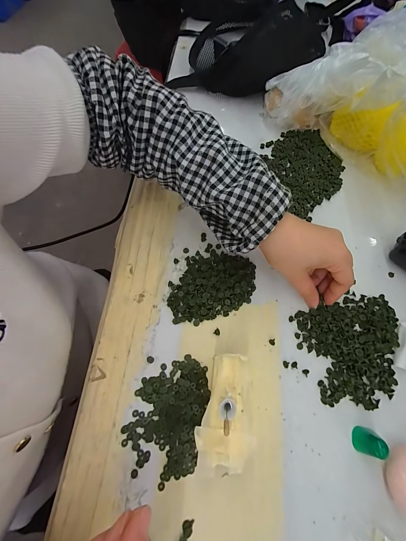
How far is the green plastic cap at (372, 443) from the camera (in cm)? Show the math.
Endpoints: (351, 436), (389, 449)
Real size: about 3.6 cm
Apparent size = sqrt((389 - 351)^2 + (449 - 436)^2) = 40 px
Focal length: about 240 px
Distance from the camera = focal length * real size / apparent size = 240 * 3.6 / 40 = 21.6 cm
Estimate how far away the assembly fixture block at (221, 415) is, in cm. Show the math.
Endpoints: (220, 354), (229, 475)
Real size: about 11.2 cm
Apparent size = sqrt((229 - 220)^2 + (475 - 354)^2) = 121 px
Distance from the camera = focal length * real size / apparent size = 240 * 11.2 / 121 = 22.2 cm
